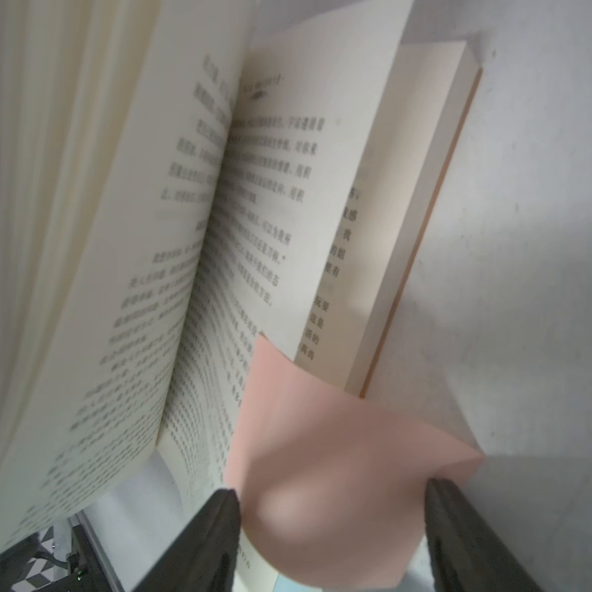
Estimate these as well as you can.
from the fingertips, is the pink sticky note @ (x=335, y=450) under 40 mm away yes
